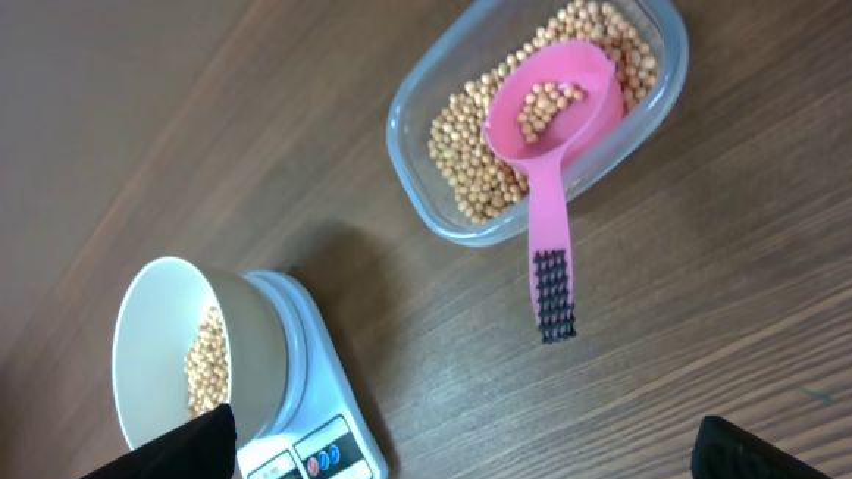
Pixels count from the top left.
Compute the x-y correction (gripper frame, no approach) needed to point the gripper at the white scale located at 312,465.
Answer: Left: 12.6 centimetres, down: 23.9 centimetres
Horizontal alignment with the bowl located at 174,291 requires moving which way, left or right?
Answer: Left
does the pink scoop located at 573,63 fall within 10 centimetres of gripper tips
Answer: No
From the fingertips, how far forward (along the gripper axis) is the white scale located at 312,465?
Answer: 21.1 centimetres
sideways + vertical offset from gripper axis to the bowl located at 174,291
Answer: Left: 24.8 centimetres, down: 11.6 centimetres
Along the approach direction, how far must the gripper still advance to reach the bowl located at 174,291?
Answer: 28.0 centimetres
